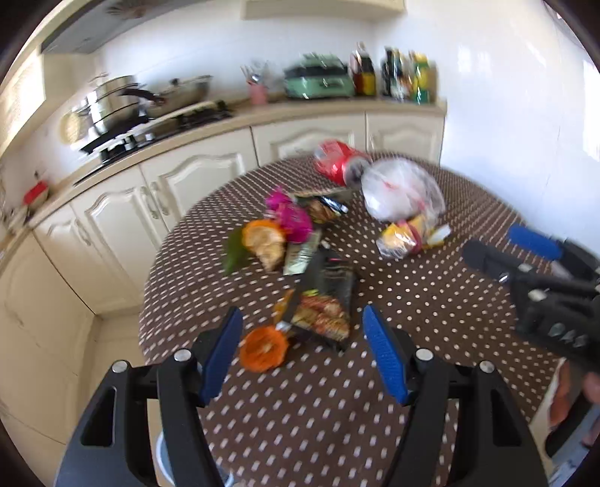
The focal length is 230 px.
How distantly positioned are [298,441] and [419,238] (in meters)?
0.21

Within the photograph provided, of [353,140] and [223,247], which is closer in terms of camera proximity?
[223,247]

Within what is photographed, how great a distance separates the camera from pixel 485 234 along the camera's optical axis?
0.773 ft

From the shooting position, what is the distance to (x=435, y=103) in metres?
0.74

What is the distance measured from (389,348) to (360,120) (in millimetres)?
829

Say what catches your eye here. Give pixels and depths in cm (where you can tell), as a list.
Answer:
- crumpled clear plastic bag (401, 195)
- pink band (418, 241)
- brown dotted cloth (375, 412): 11.8 cm
- crushed red can (337, 160): 32.2 cm
- black snack packet (326, 311): 17.4 cm
- orange peel (262, 348): 16.1 cm

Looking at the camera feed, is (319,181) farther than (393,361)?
Yes

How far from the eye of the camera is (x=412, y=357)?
0.07 m

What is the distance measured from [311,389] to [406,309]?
10.0 cm

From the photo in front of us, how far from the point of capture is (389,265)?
0.724 feet

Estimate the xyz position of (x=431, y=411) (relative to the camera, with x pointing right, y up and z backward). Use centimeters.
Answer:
(3.7, -4.6, -4.6)

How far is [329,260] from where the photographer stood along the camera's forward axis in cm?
21.6

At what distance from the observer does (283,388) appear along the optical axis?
0.459ft

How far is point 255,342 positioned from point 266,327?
0.047 feet

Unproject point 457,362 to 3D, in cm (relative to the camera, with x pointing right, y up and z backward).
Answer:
(11.8, -8.5, -13.0)

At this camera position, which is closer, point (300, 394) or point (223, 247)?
point (300, 394)

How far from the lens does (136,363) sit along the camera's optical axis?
827 mm

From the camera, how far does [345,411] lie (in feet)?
0.40
